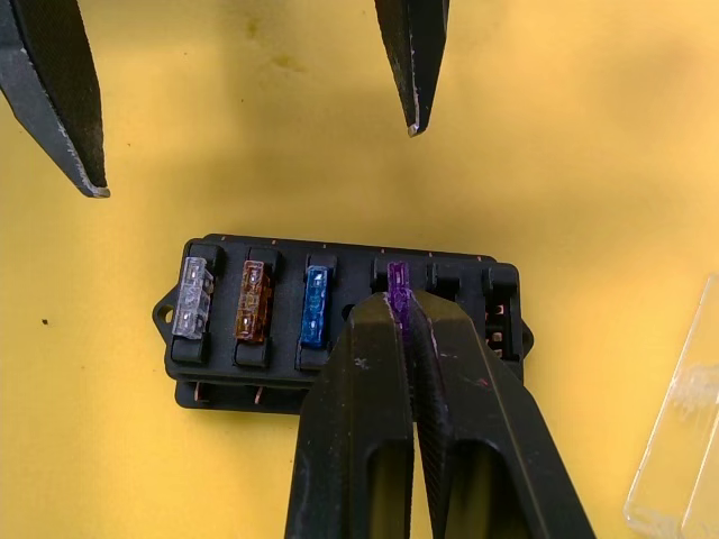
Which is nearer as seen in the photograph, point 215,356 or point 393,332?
point 393,332

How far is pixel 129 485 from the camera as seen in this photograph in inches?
4.78

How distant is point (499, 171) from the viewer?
15.6 cm

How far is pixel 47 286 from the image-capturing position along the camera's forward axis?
0.133 m

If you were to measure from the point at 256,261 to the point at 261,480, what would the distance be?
62 mm

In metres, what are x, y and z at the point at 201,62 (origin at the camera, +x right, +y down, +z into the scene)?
(-0.057, -0.076, 0.161)

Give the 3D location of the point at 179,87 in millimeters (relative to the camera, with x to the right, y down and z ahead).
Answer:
(-63, -65, 157)

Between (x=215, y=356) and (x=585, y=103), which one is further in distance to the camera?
(x=585, y=103)

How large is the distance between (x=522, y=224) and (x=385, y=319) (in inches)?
3.61

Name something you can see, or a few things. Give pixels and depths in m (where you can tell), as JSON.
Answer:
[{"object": "grey fuse", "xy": [193, 297], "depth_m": 0.113}, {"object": "fuse box", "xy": [343, 326]}, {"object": "orange-brown fuse", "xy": [253, 301], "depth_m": 0.114}, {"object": "purple fuse", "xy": [399, 294], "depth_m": 0.101}, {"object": "blue fuse", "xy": [317, 307], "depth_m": 0.115}]

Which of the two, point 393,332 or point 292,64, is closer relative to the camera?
point 393,332

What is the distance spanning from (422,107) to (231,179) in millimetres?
73

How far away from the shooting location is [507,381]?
2.62 inches

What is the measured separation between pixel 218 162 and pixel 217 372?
74 millimetres

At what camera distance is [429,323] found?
0.251 ft

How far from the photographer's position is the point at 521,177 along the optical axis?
0.511 ft

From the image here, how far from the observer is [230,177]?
0.149 m

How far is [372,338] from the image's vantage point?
0.239 feet
